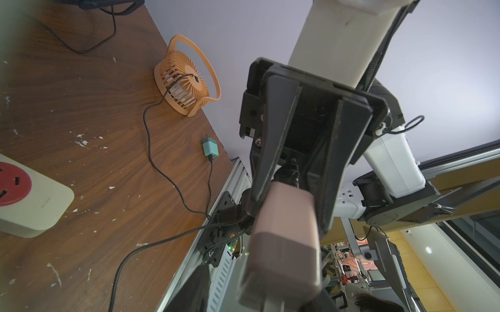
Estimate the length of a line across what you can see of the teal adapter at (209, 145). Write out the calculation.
True span ≈ 6.0 cm
Edge pixels: (208, 137), (212, 158)
Span in the image = √((212 - 208)² + (158 - 137)²) = 21 px
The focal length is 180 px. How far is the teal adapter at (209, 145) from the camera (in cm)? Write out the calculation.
Distance = focal length × true span / span in the image = 180 × 6.0 / 21 = 51.4 cm
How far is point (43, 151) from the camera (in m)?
0.21
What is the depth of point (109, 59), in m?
0.34
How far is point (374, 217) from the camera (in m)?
0.35
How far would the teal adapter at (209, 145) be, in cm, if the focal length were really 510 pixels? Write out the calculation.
Distance = focal length × true span / span in the image = 510 × 6.0 / 21 = 145.7 cm
